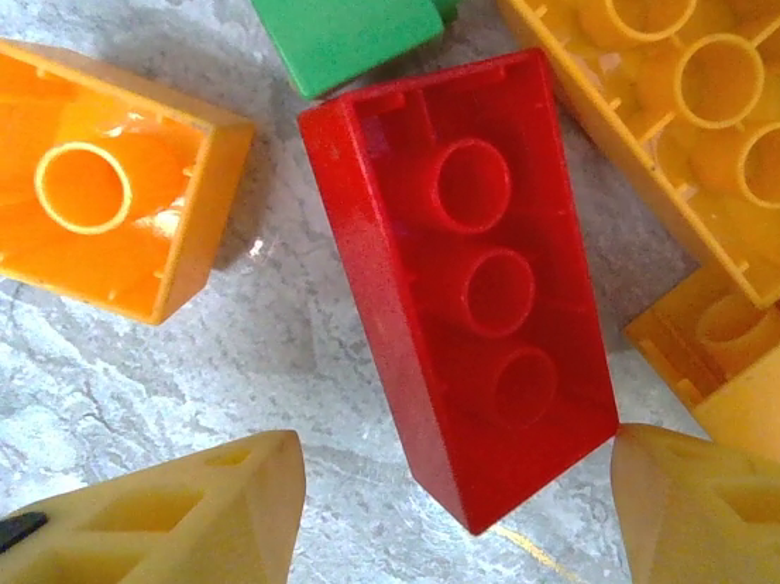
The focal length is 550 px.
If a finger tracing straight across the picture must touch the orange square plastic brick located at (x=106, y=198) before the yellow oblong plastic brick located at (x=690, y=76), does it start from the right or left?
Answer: left
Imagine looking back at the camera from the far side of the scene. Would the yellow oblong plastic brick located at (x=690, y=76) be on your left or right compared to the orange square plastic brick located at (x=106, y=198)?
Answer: left
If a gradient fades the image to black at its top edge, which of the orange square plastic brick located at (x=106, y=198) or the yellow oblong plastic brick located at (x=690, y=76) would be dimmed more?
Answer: the yellow oblong plastic brick
